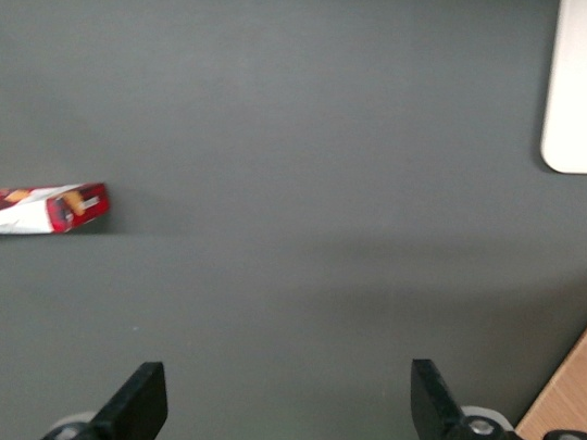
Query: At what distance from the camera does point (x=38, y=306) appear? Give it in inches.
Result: Maybe 25 in.
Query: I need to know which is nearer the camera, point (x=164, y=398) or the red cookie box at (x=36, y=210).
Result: That's point (x=164, y=398).
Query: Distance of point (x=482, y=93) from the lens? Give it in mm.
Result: The camera is 537 mm from point (x=482, y=93).
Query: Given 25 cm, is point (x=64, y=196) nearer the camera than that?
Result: no
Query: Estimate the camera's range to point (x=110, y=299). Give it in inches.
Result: Roughly 25 in.
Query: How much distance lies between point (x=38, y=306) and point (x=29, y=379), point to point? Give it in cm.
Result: ~13 cm
